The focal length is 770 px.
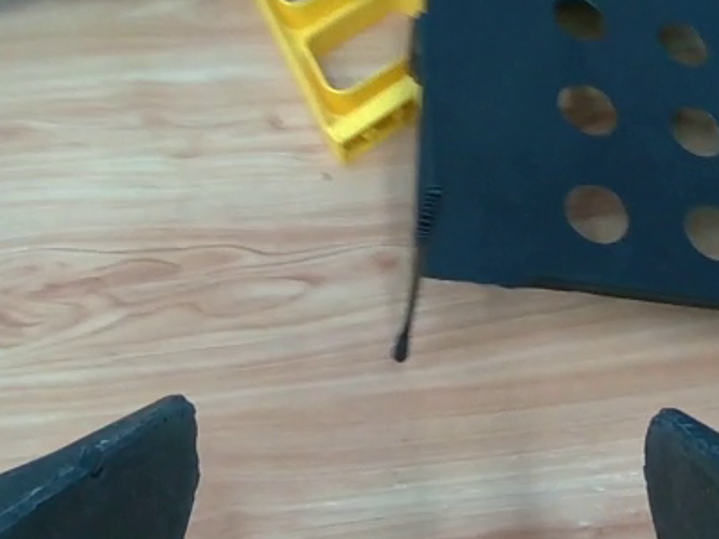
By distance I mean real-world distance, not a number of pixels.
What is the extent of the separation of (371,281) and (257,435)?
72mm

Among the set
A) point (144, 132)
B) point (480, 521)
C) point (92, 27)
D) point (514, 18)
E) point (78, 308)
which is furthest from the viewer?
point (92, 27)

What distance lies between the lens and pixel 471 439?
266 mm

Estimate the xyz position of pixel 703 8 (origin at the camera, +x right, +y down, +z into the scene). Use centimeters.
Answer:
(13.9, -10.5, 30.3)

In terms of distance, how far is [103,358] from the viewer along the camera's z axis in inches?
11.54

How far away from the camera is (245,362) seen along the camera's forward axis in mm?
288

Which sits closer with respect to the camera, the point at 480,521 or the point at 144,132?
the point at 480,521

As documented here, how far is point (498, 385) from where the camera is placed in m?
0.275

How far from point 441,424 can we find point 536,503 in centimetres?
4.3

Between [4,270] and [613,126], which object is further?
[4,270]

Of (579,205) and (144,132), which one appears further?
(144,132)

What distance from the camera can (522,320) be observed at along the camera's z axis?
287 mm

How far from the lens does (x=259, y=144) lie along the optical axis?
33.5cm

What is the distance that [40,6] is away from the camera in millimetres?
382

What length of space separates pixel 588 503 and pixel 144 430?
0.173 m

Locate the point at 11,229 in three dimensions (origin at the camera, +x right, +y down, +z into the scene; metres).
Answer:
(-0.136, -0.015, 0.324)

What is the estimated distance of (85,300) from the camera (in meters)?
0.306

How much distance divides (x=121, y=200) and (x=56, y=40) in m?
0.096

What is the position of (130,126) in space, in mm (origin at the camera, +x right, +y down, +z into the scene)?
(-95, -60, 345)

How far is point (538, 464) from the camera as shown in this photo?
26.0cm

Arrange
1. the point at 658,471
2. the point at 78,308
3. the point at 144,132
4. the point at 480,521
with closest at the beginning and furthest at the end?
1. the point at 658,471
2. the point at 480,521
3. the point at 78,308
4. the point at 144,132

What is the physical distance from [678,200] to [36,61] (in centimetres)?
28.2

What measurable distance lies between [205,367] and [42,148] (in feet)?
0.414
